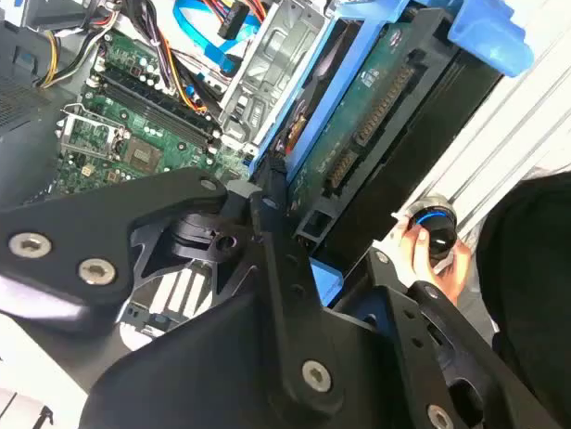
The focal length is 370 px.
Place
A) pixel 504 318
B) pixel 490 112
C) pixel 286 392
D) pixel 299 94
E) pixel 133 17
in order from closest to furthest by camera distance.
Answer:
pixel 286 392 < pixel 299 94 < pixel 133 17 < pixel 490 112 < pixel 504 318

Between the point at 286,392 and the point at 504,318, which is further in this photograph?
the point at 504,318

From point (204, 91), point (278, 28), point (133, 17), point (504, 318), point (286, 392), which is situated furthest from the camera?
point (504, 318)

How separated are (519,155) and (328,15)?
35.6 cm

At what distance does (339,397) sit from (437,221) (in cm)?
46.7

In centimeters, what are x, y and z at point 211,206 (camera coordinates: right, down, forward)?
(-2.2, -0.2, 10.9)

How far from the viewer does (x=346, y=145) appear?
11.3cm

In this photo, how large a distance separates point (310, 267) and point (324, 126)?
0.068 m

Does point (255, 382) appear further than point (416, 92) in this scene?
No

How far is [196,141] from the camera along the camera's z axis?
443mm

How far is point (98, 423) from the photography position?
0.160ft

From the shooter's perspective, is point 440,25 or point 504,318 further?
point 504,318

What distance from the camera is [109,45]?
0.399m

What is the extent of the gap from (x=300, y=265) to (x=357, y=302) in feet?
0.106

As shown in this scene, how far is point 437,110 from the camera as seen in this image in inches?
4.08

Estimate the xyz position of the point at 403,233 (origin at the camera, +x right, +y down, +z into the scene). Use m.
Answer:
(0.160, 0.026, 0.499)

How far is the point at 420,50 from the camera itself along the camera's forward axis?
9.7 centimetres

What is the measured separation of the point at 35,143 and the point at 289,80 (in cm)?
29.4

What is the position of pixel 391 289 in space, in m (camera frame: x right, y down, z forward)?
(0.029, 0.020, 0.100)

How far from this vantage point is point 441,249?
1.624 ft

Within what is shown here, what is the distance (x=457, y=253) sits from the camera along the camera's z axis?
0.500 m

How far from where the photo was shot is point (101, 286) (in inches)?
2.45

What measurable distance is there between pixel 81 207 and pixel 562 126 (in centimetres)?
55.6
